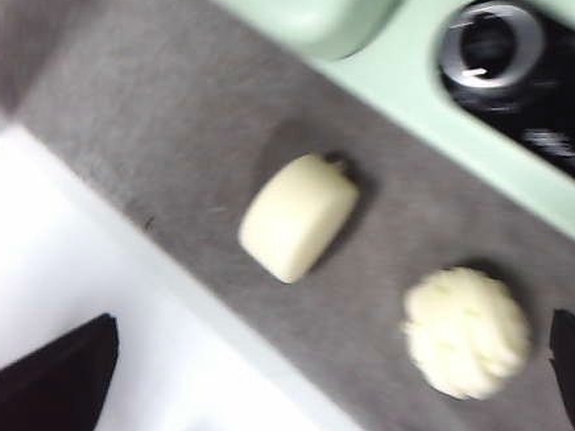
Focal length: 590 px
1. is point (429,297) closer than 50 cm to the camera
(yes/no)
yes
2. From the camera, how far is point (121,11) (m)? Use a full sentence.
The distance from the camera to point (121,11) is 0.383 m.
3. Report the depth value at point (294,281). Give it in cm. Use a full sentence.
Along the camera's viewing axis, point (294,281) is 30.7 cm out.
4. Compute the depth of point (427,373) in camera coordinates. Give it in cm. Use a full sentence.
The range from the camera to point (427,373) is 27.3 cm.
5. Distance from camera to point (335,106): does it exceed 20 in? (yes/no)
no
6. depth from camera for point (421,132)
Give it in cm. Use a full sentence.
Point (421,132) has a depth from the camera of 24.2 cm.
